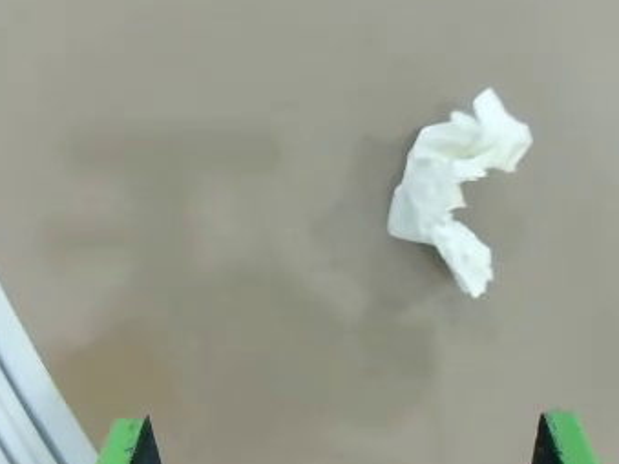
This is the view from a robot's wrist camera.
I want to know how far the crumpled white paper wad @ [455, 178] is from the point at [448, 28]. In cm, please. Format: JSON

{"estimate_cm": 7.8}

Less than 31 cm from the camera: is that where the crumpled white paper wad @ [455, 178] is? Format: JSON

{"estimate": true}

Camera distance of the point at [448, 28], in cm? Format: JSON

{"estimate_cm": 26.8}

